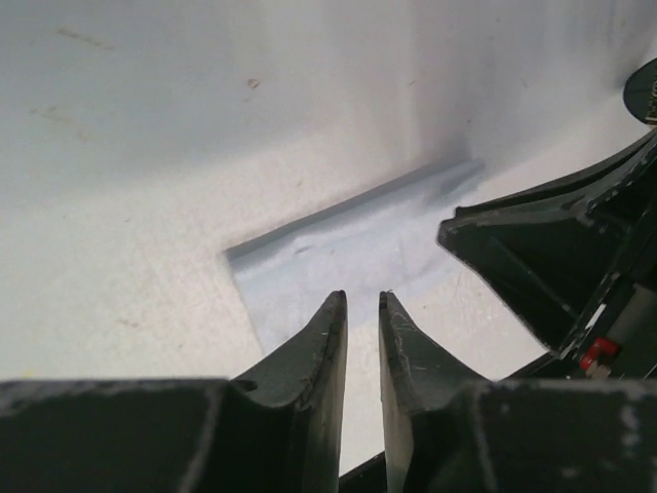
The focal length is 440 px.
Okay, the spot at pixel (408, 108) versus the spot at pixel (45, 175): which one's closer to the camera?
spot at pixel (45, 175)
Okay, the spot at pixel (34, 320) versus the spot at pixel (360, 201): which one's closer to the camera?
spot at pixel (34, 320)
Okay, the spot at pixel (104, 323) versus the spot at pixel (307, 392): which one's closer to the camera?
spot at pixel (307, 392)
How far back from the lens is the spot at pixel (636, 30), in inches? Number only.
9.5
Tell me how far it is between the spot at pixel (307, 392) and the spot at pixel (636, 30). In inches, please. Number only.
11.6
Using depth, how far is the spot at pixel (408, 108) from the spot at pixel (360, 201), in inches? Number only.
2.0
